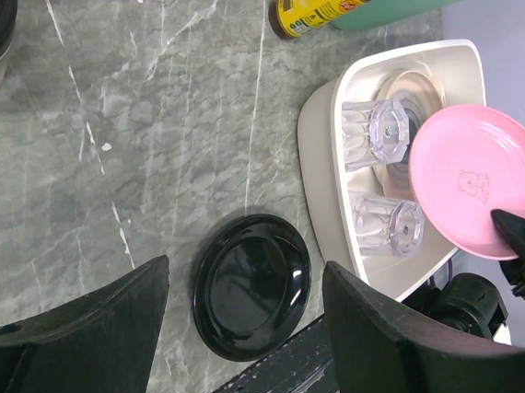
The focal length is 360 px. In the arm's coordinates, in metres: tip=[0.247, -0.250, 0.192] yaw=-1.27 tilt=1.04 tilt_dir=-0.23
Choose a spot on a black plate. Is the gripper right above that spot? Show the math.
Black plate: at (253, 276)
Spot straight below the gripper: (108, 236)
Gap right in the image ≈ 0.141 m
Gap up in the image ≈ -0.047 m
Image right, in the arm's axes = (cos(yaw), sin(yaw)) = (cos(-1.27), sin(-1.27)) = (0.296, -0.955)
Image up, in the arm's axes = (-sin(yaw), cos(yaw)) = (0.955, 0.296)
Move = gap right * image right + gap up * image up = 0.141 * (0.296, -0.955) + (-0.047) * (0.955, 0.296) = (-0.003, -0.149) m
Target = tip + move = (0.247, -0.250) + (-0.003, -0.149) = (0.244, -0.399) m
Length of the move = sqrt((-0.003)^2 + (-0.149)^2) = 0.149 m
Lined up (within 0.02 m)? 0.149 >= 0.02, so no
